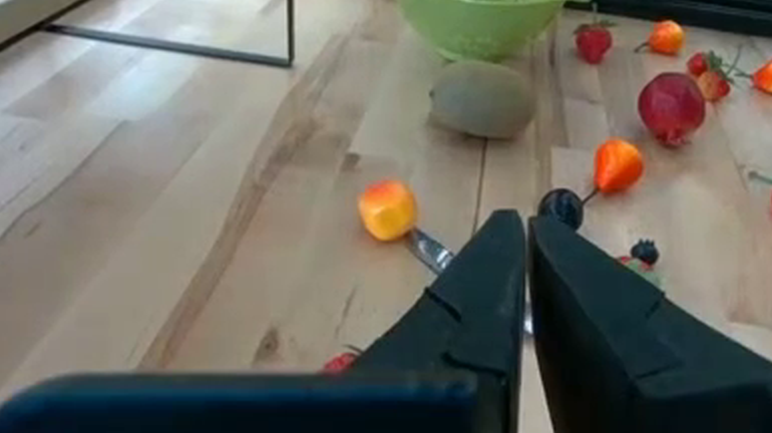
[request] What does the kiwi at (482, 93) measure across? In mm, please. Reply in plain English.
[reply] The span of the kiwi at (482, 93) from edge to edge is 49mm.
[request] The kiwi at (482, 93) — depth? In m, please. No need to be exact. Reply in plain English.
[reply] Relative to the camera, the kiwi at (482, 93) sits at a depth of 0.43m.
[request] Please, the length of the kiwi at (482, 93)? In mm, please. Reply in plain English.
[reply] Measured along its longest side, the kiwi at (482, 93) is about 69mm.
